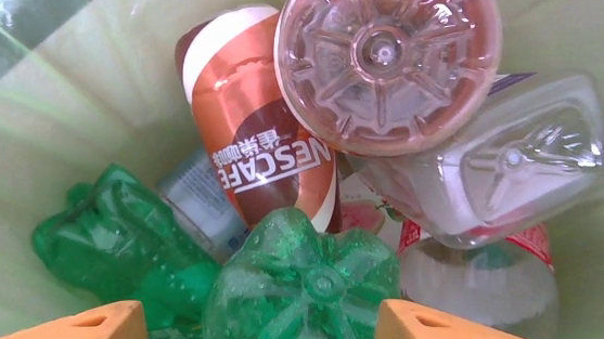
> Image question: is the green bottle at (117, 245) up or down from the bin at (46, 81)?
down
> Is the bin at (46, 81) positioned on the right of my jaws? Answer yes or no.
no
> Quick check: is the hand left or right of the green bottle at (117, 245) in the frame?
right
